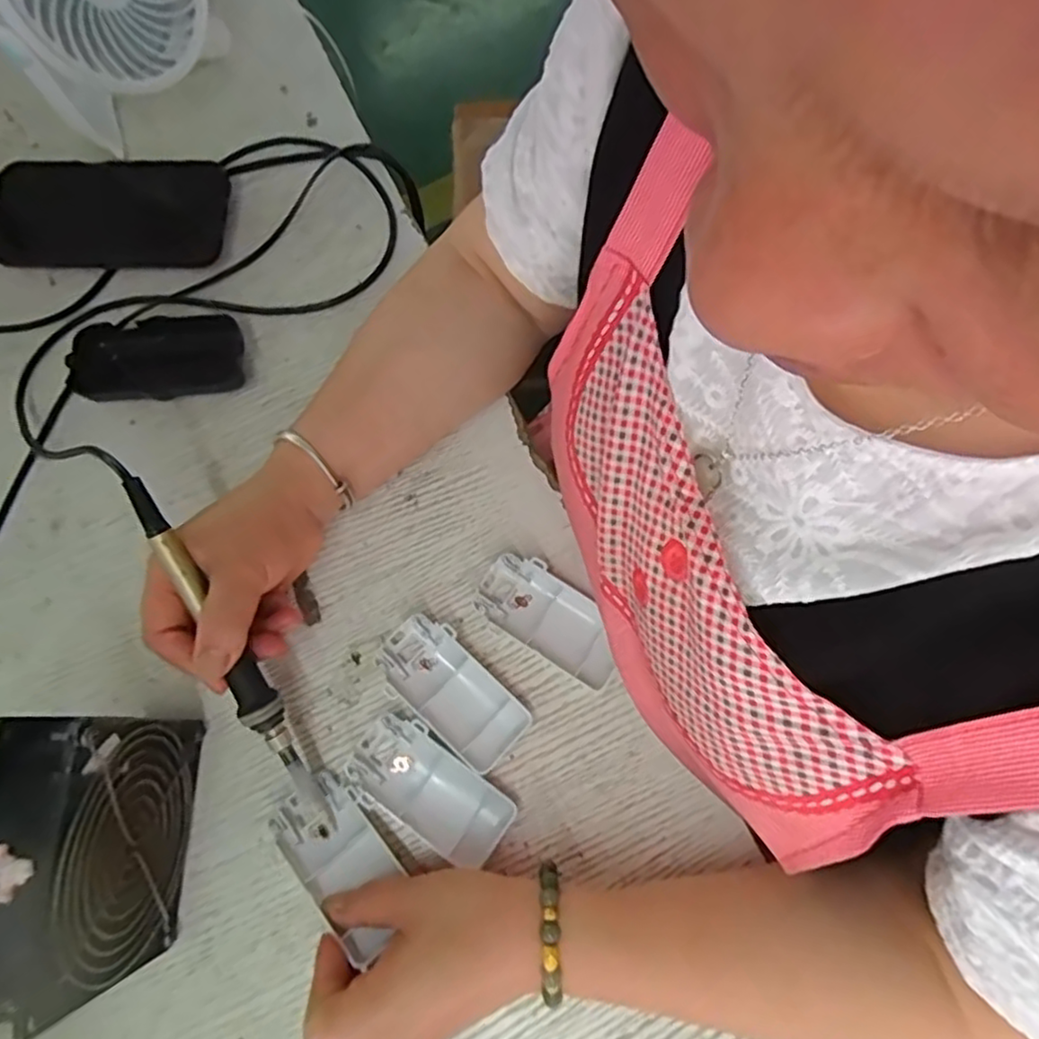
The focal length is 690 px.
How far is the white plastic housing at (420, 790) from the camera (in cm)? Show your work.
Edge pixels: (361, 740), (501, 840)
Real size ≈ 9.7 cm
Size in the image = √((501 − 361)² + (840 − 740)²) = 172 px
Distance = focal length × real size ÷ size in the image = 690 × 9.7 ÷ 172 = 38.9 cm
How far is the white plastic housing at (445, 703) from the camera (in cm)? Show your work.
Edge pixels: (395, 630), (510, 750)
Real size ≈ 9.8 cm
Size in the image = √((510 − 395)² + (750 − 630)²) = 166 px
Distance = focal length × real size ÷ size in the image = 690 × 9.8 ÷ 166 = 40.7 cm
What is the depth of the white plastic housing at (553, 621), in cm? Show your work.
Edge pixels: (482, 578), (615, 667)
Real size ≈ 9.8 cm
Size in the image = √((615 − 482)² + (667 − 578)²) = 160 px
Distance = focal length × real size ÷ size in the image = 690 × 9.8 ÷ 160 = 42.3 cm
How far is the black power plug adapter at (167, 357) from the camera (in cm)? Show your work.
Edge pixels: (66, 362), (245, 355)
Real size ≈ 11.9 cm
Size in the image = √((245 − 66)² + (362 − 355)²) = 179 px
Distance = focal length × real size ÷ size in the image = 690 × 11.9 ÷ 179 = 45.9 cm
